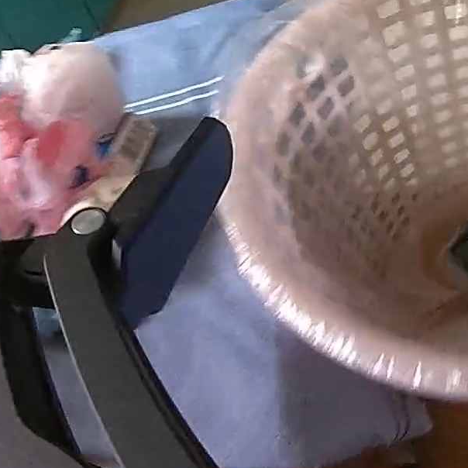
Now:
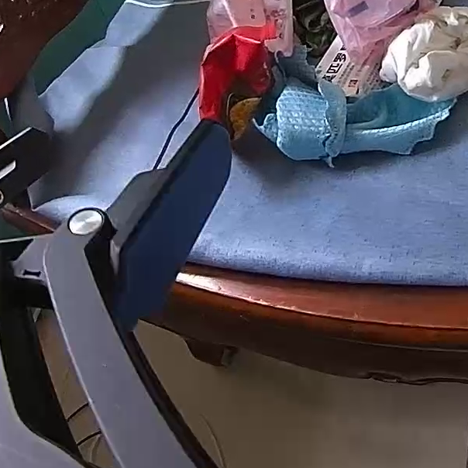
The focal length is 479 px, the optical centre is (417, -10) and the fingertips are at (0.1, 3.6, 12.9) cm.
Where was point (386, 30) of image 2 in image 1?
[57, 209]
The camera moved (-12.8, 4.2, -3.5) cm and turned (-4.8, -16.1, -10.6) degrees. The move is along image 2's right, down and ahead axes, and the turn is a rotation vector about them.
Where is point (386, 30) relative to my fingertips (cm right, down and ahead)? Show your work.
Same point in image 1: (57, 209)
Lens distortion: too large to triangulate
Estimated depth ≈ 25.9 cm
Right of the camera = (x - centre x) · depth / focal length = (386 - 417) · 25.9 / 479 = -1.7 cm
Down from the camera = (y - centre y) · depth / focal length = (30 - (-10)) · 25.9 / 479 = 2.2 cm
From the fingertips = (right, down, depth) - fingertips = (-1.7, 2.2, 25.9) - (0.1, 3.6, 12.9) = (-1.8, -1.4, 13.0) cm
Between the fingers? no
